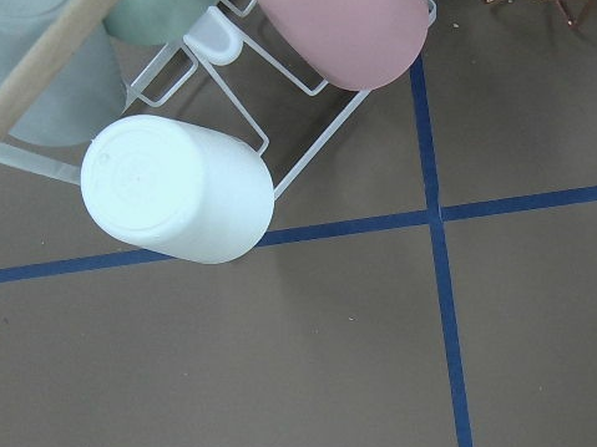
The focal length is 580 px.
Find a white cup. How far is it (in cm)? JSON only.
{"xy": [173, 188], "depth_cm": 25.0}
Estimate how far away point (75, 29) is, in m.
0.250
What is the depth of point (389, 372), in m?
0.402
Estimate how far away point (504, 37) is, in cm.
39.3
